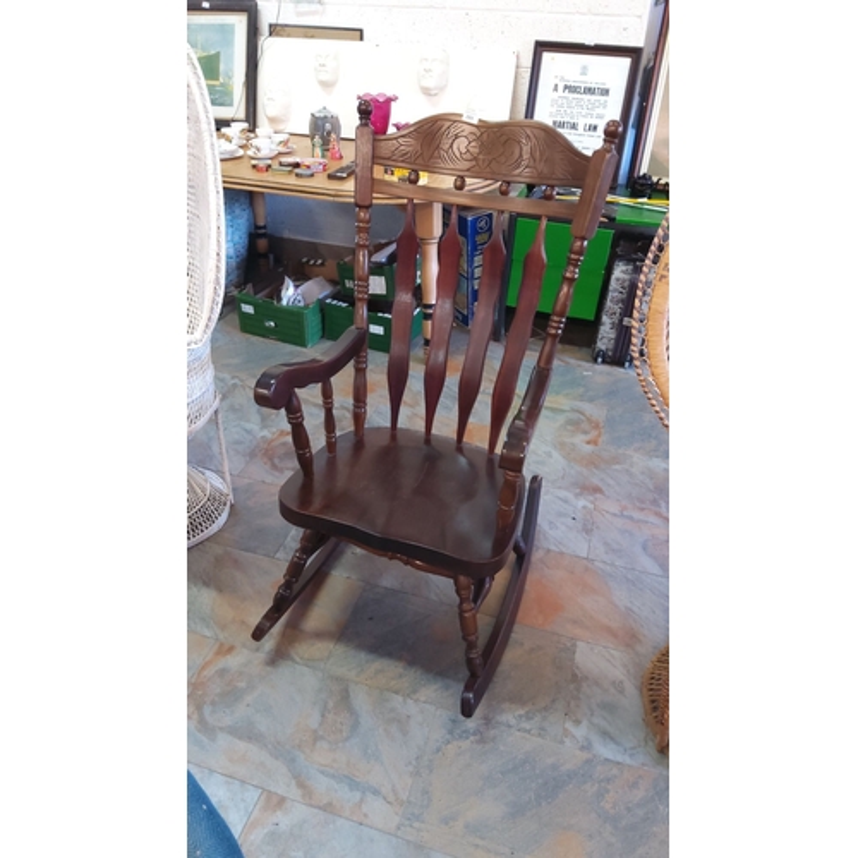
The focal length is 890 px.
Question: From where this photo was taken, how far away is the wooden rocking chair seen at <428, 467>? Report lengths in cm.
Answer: 185.8 centimeters

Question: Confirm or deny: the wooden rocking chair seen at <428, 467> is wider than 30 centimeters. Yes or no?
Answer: yes

